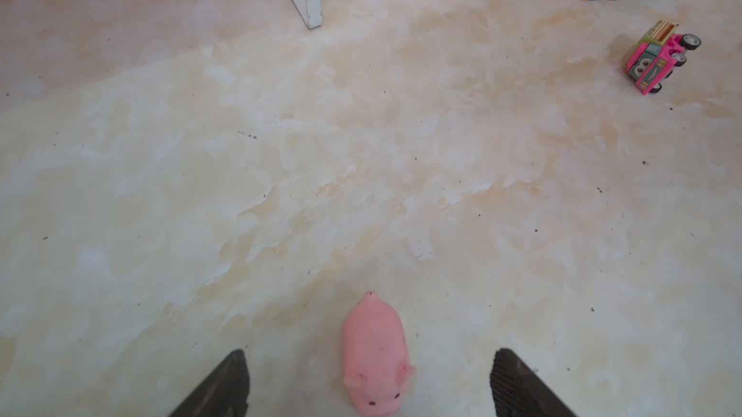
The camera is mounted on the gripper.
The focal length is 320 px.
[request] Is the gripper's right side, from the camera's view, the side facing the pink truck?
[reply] Yes
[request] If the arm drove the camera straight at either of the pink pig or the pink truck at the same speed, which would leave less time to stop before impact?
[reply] The pink pig
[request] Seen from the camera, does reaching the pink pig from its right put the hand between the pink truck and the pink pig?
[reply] Yes
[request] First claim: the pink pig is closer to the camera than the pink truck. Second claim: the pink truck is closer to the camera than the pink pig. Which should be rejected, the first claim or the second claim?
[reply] The second claim
